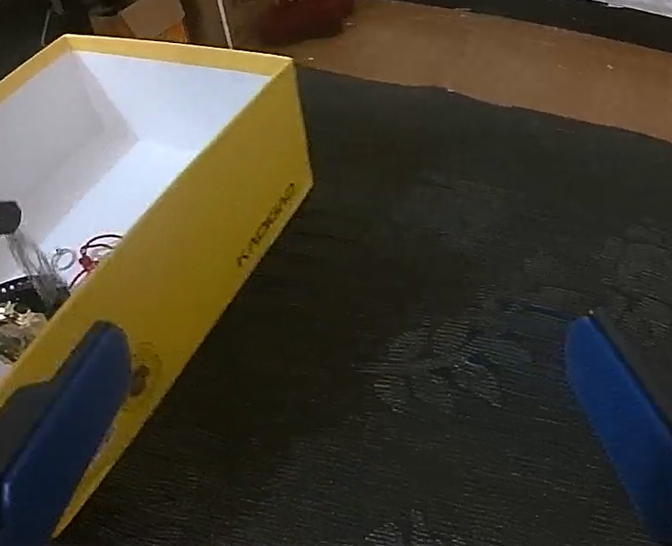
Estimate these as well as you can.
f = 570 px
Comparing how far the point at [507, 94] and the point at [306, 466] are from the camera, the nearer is the point at [306, 466].
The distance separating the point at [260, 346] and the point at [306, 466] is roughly 3.2 inches.
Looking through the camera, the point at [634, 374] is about 3.5 inches away.
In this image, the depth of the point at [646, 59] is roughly 49.4 inches.
